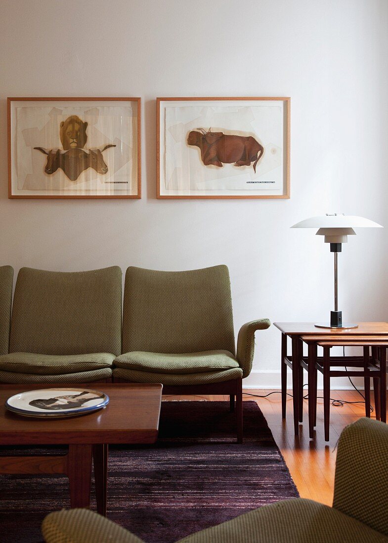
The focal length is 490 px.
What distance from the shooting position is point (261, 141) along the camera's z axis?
3586 millimetres

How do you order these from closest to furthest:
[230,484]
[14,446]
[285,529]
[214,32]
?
[285,529]
[230,484]
[14,446]
[214,32]

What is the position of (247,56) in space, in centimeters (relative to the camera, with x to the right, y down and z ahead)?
(39, -158, 358)

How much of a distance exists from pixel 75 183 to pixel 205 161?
97 cm

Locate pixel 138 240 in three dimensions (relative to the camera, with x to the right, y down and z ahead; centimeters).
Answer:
(-42, -23, 363)

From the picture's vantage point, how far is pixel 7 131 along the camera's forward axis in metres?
3.58

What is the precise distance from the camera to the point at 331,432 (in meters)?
2.75

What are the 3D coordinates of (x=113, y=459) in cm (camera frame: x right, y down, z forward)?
(-38, 90, 232)

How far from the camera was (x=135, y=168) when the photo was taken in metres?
3.59

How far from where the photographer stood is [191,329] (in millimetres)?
3123

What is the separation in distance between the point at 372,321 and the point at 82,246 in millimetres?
2241

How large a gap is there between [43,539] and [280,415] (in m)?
1.75

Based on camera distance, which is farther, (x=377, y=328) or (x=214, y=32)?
(x=214, y=32)

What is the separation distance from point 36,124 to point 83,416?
256 centimetres

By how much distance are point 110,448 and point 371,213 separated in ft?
8.12

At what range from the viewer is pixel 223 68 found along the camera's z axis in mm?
3584

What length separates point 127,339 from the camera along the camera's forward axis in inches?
122

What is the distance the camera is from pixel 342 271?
3.65 meters

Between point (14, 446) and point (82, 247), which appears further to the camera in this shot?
point (82, 247)

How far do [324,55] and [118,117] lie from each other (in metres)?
1.59

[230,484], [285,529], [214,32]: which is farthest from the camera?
[214,32]

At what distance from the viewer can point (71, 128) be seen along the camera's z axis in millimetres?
3574

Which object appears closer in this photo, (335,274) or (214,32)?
(335,274)
